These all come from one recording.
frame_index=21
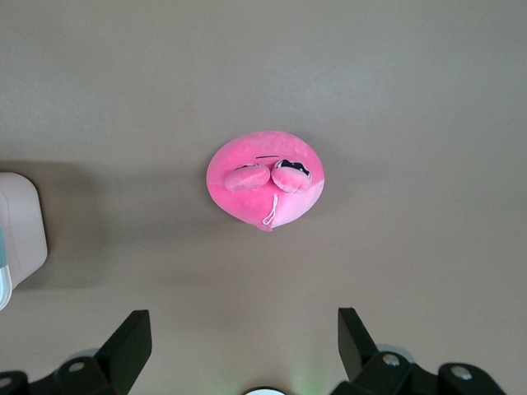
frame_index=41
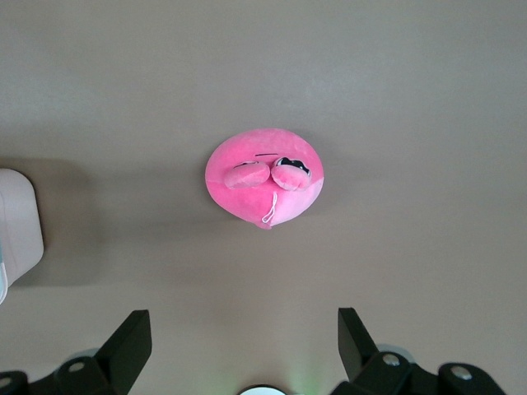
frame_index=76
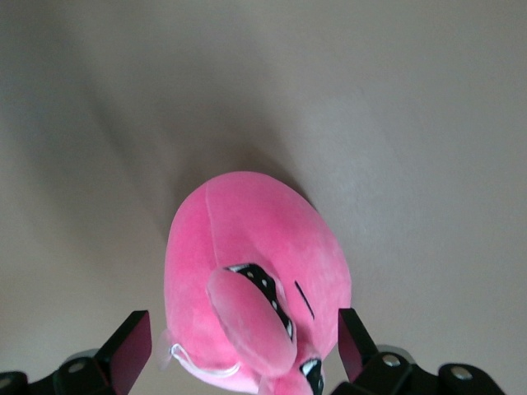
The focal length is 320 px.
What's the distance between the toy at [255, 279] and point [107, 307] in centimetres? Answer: 26.9
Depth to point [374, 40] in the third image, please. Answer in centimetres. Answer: 28.4
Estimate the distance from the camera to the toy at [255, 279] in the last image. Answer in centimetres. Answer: 17.1
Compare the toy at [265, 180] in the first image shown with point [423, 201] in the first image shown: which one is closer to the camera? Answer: toy at [265, 180] in the first image shown
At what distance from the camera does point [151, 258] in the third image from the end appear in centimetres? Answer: 63.1
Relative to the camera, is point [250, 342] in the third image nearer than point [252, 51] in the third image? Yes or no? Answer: yes
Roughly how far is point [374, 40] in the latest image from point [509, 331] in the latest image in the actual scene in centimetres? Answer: 32.3
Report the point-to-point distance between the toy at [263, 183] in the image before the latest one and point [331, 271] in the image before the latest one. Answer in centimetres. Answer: 29.2
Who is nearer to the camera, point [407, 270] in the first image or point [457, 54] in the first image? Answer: point [457, 54] in the first image
